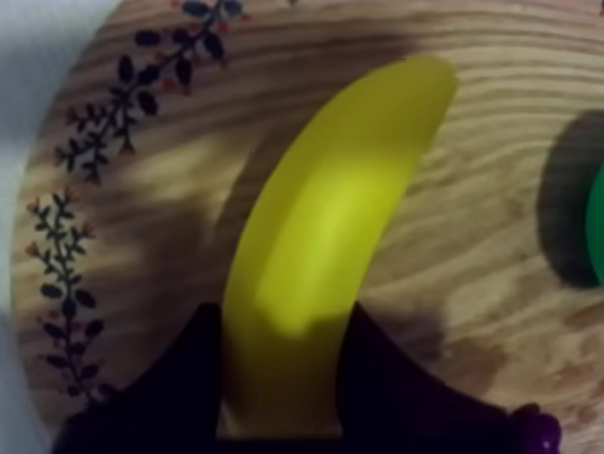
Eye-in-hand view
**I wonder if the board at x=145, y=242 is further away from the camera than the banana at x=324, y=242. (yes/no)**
Yes.

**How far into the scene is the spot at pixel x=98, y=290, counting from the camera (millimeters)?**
143

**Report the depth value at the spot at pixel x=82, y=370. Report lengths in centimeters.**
14.7

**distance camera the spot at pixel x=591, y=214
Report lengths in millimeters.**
141

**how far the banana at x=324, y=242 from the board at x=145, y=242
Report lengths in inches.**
2.8

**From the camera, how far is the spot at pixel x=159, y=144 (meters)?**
0.139

